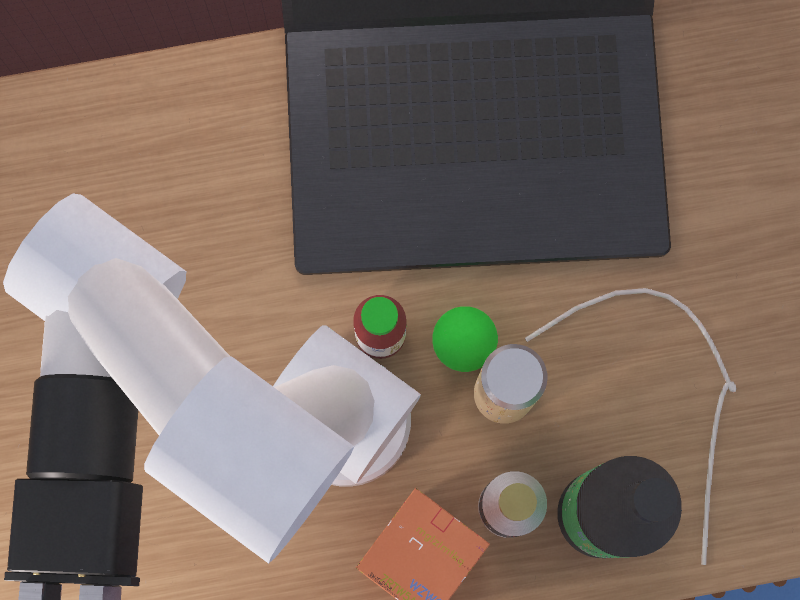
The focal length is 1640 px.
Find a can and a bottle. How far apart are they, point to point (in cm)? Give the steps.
Can: at (510, 383), depth: about 130.6 cm
Bottle: at (380, 326), depth: about 133.8 cm
Difference across the image: about 11.3 cm
Depth difference = 133.8 - 130.6 = 3.2 cm
Total distance = sqrt(difference across the image^2 + depth difference^2) = sqrt(11.3^2 + 3.2^2) = 11.7 cm
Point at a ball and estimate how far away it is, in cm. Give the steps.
Location: (464, 338)
Edges: (444, 364), (483, 312)
Span in the image = sqrt((483 - 444)^2 + (364 - 312)^2) = 65 px
Physical span: about 5.6 cm
Distance = focal length * physical span / span in the image = 1640 * 5.6 / 65 = 141.3 cm
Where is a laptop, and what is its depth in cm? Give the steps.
Location: (473, 133)
Edges: (289, 137), (660, 120)
Span in the image = sqrt((660 - 289)^2 + (137 - 120)^2) = 371 px
Physical span: about 33.2 cm
Distance = focal length * physical span / span in the image = 1640 * 33.2 / 371 = 146.8 cm
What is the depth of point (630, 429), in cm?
143.4
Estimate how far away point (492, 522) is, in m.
1.340
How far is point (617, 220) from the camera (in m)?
1.452
